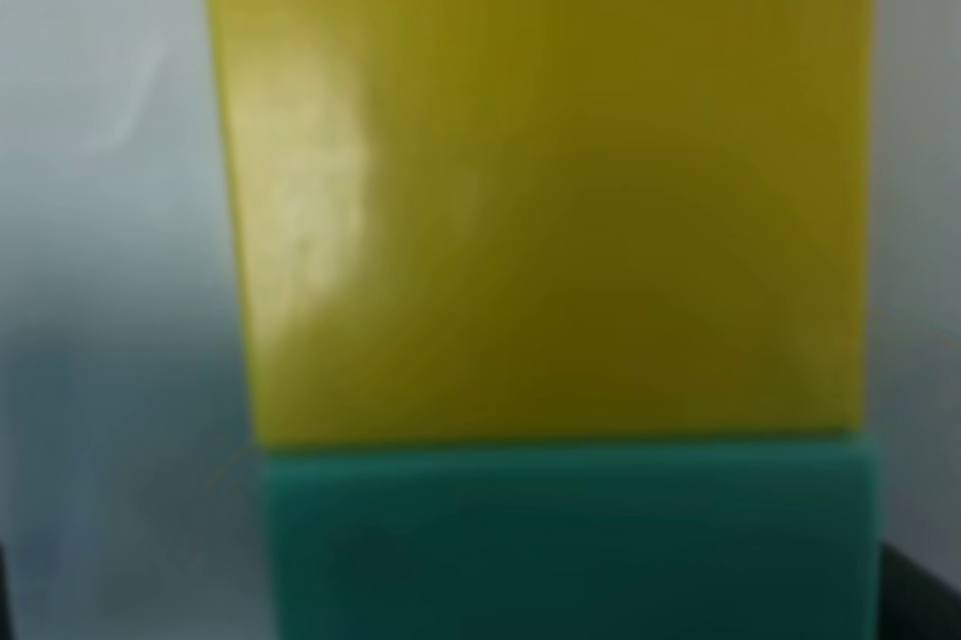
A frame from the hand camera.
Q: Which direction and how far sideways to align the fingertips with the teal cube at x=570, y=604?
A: The lateral move that lines the hand up with the teal cube at x=570, y=604 is 0.5 inches right.
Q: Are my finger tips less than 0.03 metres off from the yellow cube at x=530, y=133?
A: nope
